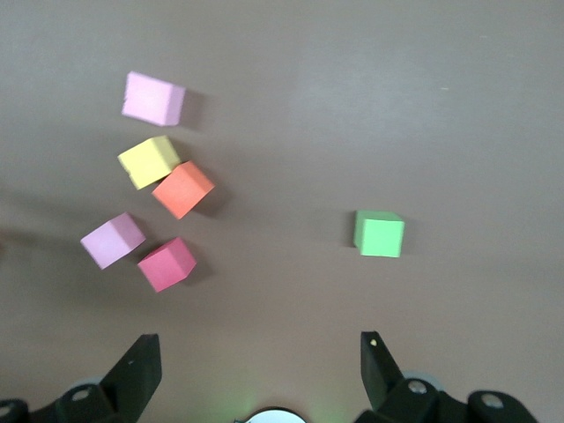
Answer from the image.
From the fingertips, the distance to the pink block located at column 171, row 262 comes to 427mm.
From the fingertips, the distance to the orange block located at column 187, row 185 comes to 396mm.
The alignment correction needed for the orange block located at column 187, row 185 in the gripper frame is 134mm left and 60mm up.
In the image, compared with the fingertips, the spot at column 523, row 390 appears lower.
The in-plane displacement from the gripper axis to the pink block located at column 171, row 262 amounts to 169mm left and 65mm down.
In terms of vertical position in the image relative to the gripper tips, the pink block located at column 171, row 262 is further up.
